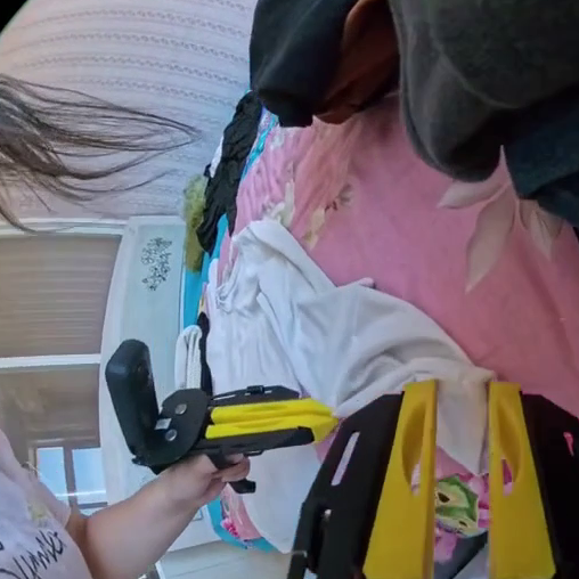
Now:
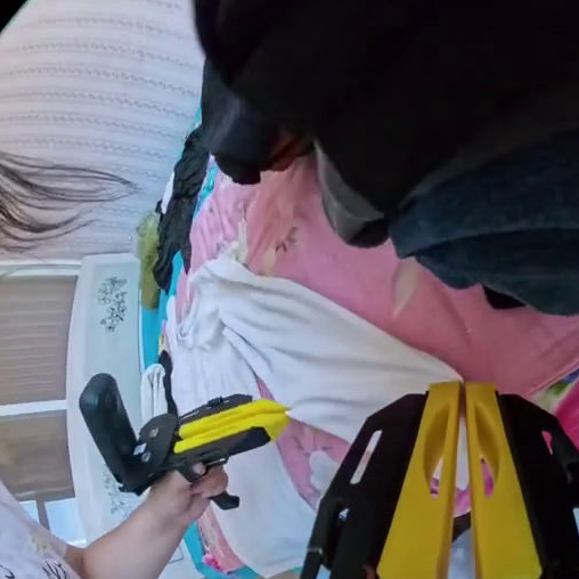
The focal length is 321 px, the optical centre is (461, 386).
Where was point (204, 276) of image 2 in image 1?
[247, 238]
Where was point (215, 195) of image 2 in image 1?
[264, 157]
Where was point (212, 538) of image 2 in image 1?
[233, 504]
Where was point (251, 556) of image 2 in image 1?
[268, 530]
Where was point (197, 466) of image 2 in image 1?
moved
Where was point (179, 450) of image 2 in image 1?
moved
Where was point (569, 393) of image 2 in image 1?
out of view
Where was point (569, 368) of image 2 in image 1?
out of view
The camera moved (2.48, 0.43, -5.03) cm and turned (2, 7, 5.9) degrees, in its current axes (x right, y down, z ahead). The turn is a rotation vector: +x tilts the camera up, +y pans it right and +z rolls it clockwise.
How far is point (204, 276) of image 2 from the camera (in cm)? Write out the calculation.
Match in image 1: (247, 238)
Lens distortion: too large to triangulate
Depth by eye ≈ 49.7 cm
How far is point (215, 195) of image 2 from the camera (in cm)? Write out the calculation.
Match in image 1: (264, 157)
Lens distortion: too large to triangulate
Depth by eye ≈ 46.6 cm
